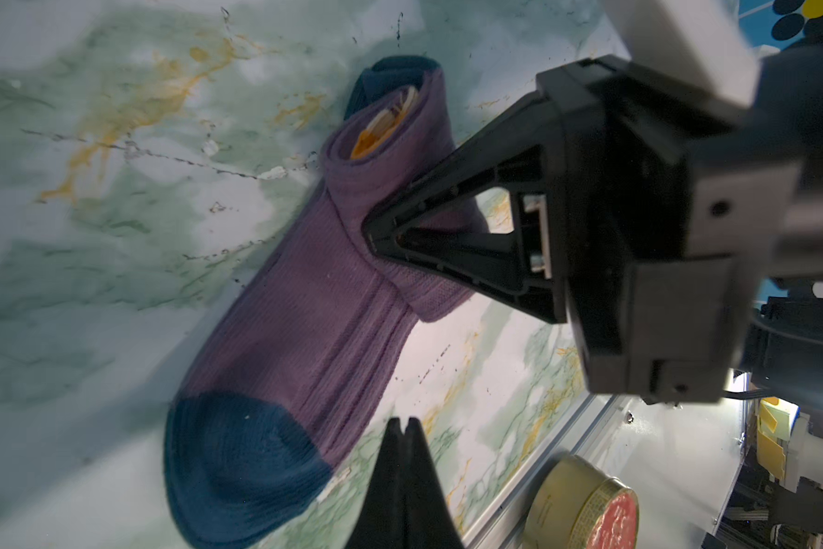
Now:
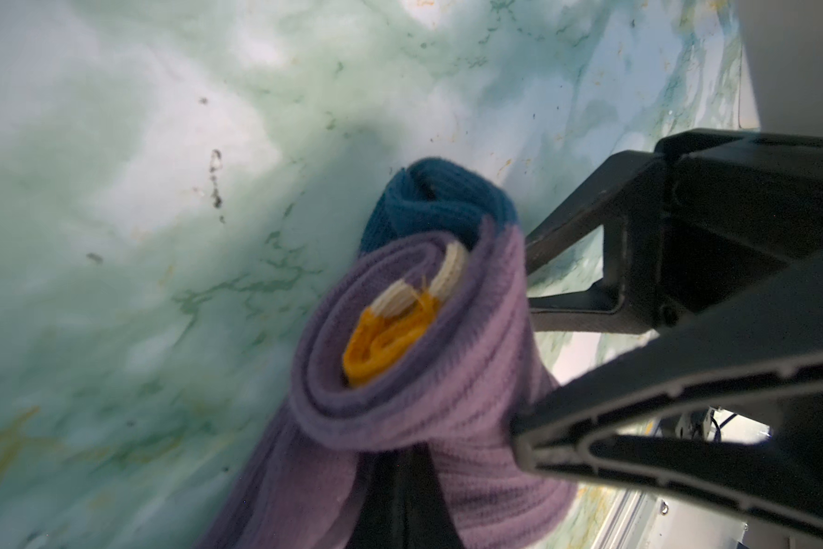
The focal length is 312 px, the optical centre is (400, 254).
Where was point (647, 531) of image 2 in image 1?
[613, 430]
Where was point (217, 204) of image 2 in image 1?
[398, 37]
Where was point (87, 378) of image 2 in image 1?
[342, 93]
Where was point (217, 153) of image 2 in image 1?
[402, 13]
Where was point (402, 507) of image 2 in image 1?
on the gripper
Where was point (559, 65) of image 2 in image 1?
[567, 33]
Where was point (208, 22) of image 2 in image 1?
out of view
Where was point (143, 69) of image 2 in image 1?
out of view
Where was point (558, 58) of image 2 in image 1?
[567, 29]
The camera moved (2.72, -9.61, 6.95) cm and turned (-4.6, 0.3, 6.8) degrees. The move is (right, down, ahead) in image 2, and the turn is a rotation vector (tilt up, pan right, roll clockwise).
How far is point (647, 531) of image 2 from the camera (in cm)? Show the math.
In image 1: (613, 430)
Lens distortion: small, but non-square pixels can throw off triangulation
Depth ≈ 24.8 cm
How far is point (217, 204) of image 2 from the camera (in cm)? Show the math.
In image 1: (398, 37)
Lens distortion: small, but non-square pixels can throw off triangulation
Depth ≈ 7.1 cm
